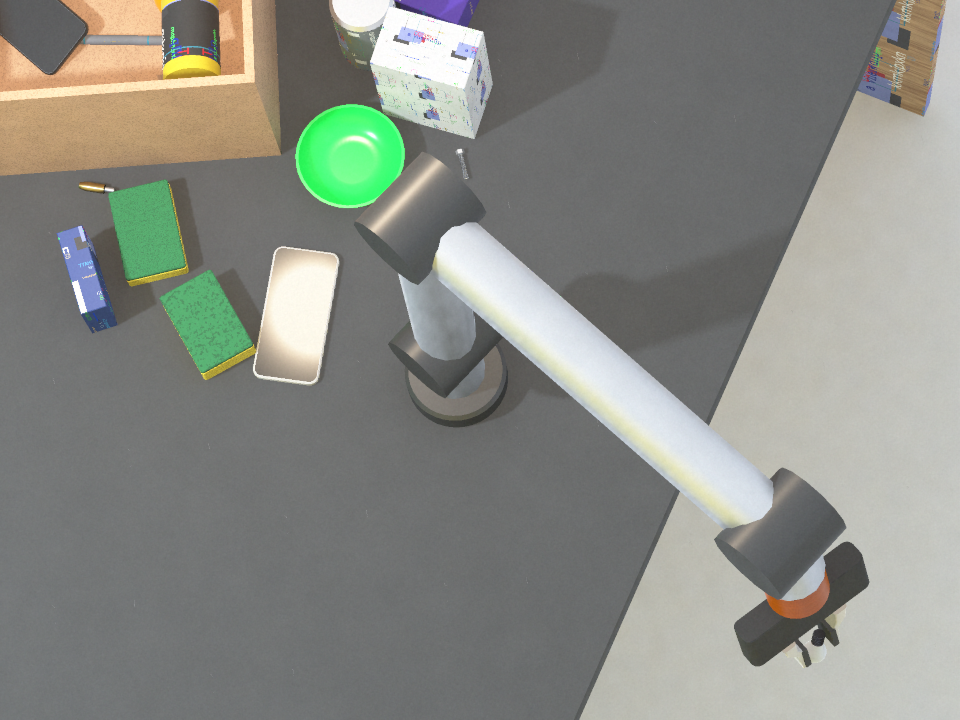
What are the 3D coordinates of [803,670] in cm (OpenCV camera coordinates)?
(39.1, 37.6, 433.7)

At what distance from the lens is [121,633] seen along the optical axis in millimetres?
3595

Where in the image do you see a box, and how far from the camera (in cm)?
(87, 279), 362.5 cm

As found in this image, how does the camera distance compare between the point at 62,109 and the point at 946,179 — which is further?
the point at 946,179

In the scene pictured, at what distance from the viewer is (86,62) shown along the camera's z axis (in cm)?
376.0

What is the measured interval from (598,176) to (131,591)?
0.639 meters

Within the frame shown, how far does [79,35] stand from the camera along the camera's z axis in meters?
3.744

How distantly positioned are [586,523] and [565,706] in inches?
7.34

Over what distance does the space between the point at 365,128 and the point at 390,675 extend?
0.574 m

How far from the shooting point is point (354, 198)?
369.4 centimetres

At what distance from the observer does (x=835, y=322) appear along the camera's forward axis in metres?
4.453

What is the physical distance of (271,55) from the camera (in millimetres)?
3691

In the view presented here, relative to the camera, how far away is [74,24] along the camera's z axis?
147.42 inches

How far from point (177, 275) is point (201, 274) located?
0.042 metres

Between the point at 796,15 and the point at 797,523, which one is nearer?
the point at 797,523

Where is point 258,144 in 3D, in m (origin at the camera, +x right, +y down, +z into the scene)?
(-0.228, -0.221, 3.686)

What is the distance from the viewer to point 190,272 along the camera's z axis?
369.3 centimetres
